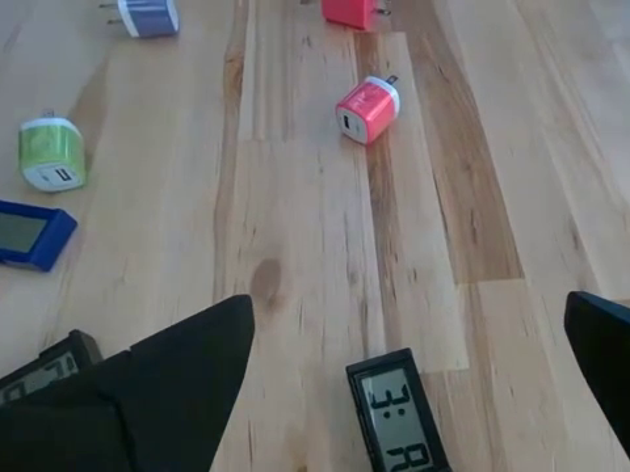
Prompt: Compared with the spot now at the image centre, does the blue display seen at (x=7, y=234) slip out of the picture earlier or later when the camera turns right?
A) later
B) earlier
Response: B

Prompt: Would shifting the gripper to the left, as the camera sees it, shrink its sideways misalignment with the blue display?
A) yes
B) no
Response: A

